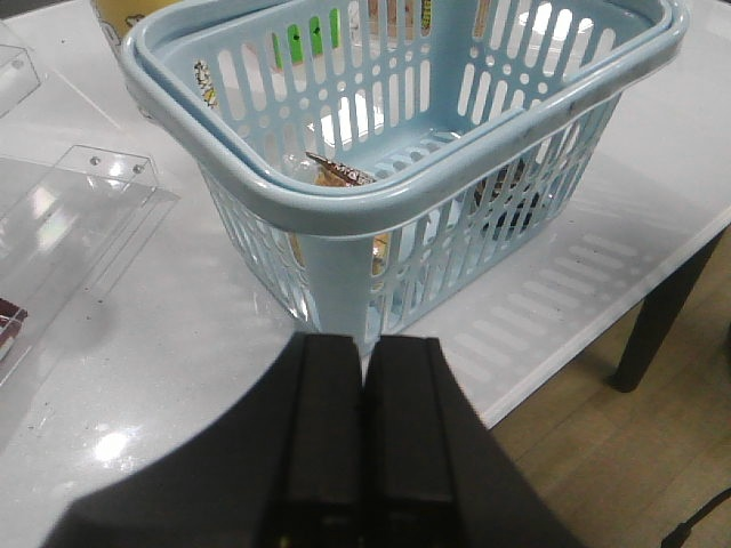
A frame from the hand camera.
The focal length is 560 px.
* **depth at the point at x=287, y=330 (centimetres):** 42
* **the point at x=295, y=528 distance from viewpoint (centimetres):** 7
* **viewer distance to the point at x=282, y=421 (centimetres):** 8
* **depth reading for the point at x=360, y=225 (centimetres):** 25
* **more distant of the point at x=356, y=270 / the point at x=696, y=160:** point at x=696, y=160
